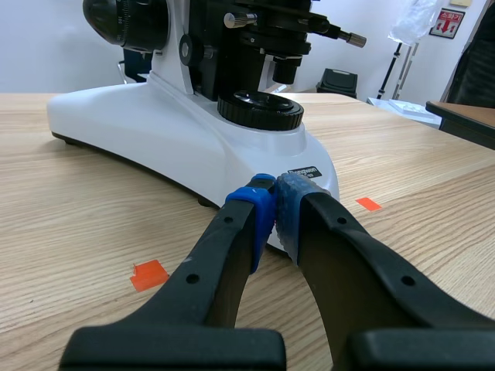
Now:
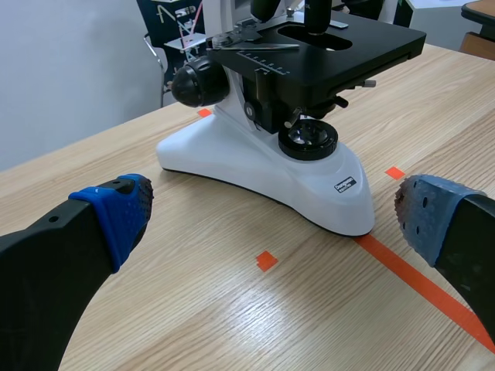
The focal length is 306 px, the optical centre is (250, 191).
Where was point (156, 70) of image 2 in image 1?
hidden
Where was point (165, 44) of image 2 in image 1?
[139, 75]
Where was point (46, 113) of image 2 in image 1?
out of view
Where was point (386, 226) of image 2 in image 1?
hidden
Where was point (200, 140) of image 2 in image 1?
[113, 98]
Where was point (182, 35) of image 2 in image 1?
hidden
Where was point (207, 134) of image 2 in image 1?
[126, 94]
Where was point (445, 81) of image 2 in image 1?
[419, 142]
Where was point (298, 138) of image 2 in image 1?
[246, 99]
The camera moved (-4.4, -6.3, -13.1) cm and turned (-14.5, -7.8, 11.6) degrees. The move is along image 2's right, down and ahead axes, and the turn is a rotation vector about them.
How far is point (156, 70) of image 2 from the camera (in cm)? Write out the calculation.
In image 1: hidden, so can't triangulate
Depth: about 144.5 cm
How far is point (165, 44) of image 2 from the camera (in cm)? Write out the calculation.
In image 1: (139, 75)
Lens distortion: small
Without the rotation = (139, 75) rotated by (14.5, 7.8, -11.6) degrees = (143, 8)
Disparity in y = 8 - 44 = -36 px
Pixels from centre = 8 - 191 = -183 px
Depth = (focal length * move down - pixels from centre * move ahead) / disparity = (306 * (-6.3) - (-183) * (-13.1)) / (-36) = (-1927.8 - 2397.3) / (-36) = -4325.1 / (-36) = 120.1 cm
